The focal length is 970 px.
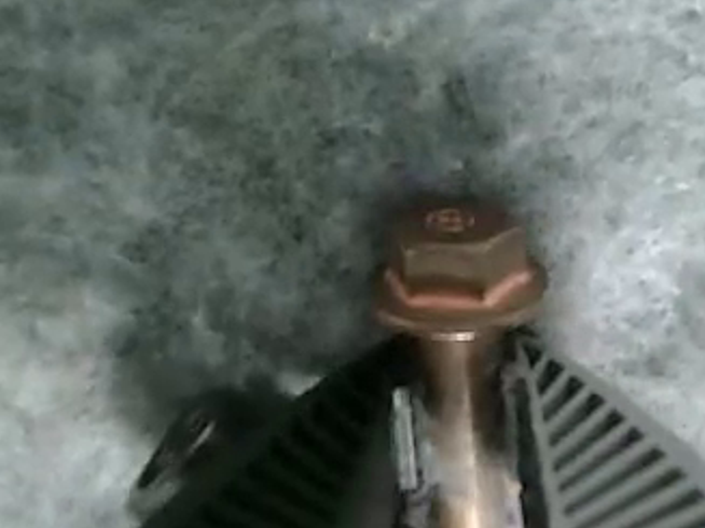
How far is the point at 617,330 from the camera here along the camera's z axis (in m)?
0.116

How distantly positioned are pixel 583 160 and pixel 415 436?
1.47 inches

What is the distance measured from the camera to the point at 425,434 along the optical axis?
0.113m

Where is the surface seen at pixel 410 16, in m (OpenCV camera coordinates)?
(0.006, -0.027, 0.104)

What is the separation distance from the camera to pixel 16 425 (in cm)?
12.8

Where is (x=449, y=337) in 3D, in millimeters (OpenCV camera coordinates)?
(10, 8, 103)

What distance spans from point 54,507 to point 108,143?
0.050 metres

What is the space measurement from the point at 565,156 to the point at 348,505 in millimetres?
45

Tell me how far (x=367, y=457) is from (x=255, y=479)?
0.012m

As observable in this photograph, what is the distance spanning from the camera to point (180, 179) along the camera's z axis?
11.4cm

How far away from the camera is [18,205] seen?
0.116 metres

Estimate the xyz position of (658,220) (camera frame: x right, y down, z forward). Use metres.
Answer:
(0.036, -0.005, 0.110)

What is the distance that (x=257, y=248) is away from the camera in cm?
11.6

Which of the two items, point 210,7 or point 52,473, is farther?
point 52,473

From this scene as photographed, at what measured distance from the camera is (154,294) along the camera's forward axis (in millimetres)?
119

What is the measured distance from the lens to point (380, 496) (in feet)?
0.356

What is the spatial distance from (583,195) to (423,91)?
22 mm

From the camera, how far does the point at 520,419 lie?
10.6 cm

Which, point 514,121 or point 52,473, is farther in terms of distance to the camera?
point 52,473

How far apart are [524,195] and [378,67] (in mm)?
22
